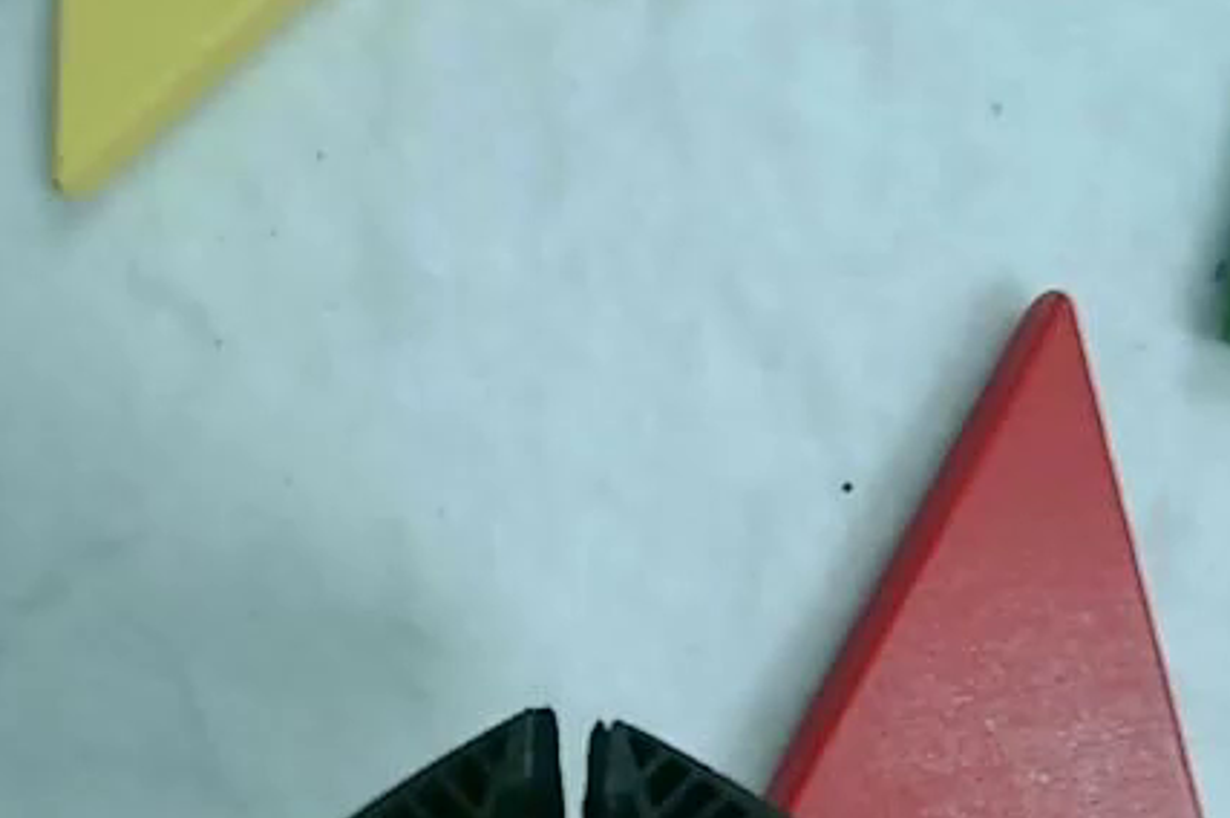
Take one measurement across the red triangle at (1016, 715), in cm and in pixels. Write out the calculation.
Real size ~ 4.5 cm
Edges: (772, 777), (1169, 677)
Size in pixels = sqrt((1169 - 772)**2 + (777 - 677)**2) = 409 px
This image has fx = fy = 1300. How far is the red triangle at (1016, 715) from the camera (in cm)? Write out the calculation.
Depth = focal length * real size / size in pixels = 1300 * 4.5 / 409 = 14.3 cm
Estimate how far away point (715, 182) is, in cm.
14.1
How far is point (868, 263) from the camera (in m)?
0.143
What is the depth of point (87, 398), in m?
0.140
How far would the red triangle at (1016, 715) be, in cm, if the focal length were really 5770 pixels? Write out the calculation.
Depth = focal length * real size / size in pixels = 5770 * 4.5 / 409 = 63.5 cm
